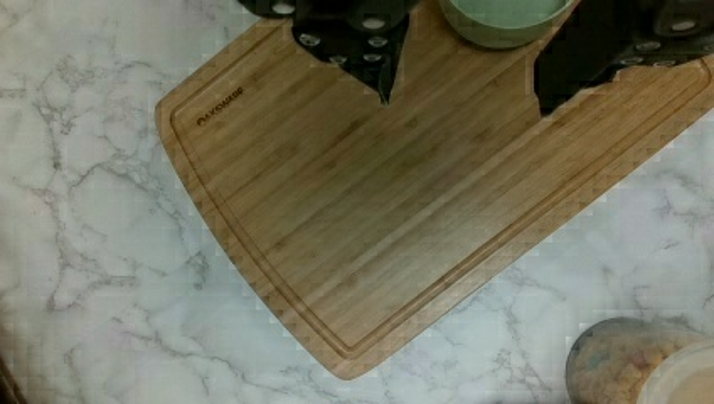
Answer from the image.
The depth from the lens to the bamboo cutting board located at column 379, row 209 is 43.3 cm.
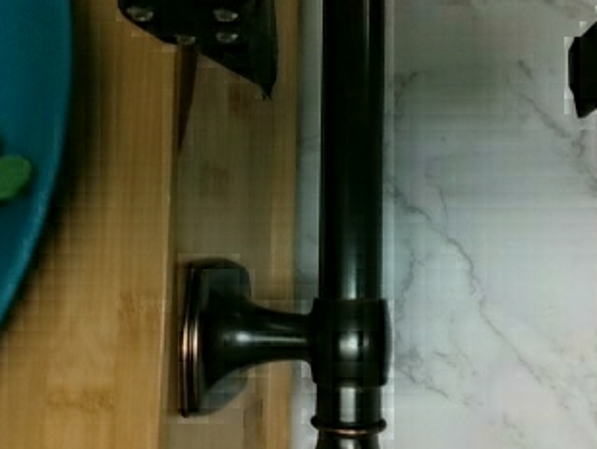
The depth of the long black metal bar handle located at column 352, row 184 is 19.8 cm.
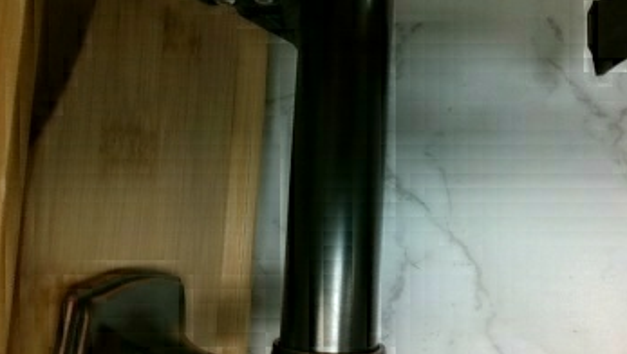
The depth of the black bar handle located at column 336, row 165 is 12.0 cm.
